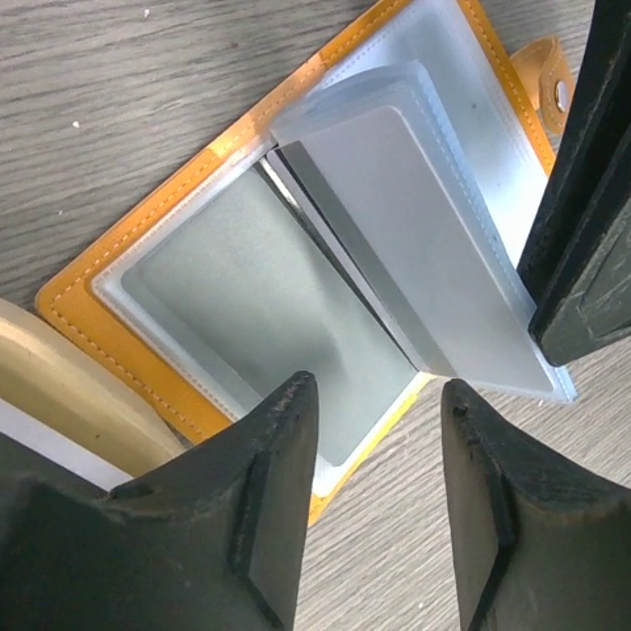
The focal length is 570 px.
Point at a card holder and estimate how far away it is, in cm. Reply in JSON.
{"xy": [225, 295], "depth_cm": 15.8}
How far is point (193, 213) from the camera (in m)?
0.145
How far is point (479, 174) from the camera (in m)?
0.185
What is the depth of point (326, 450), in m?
0.175
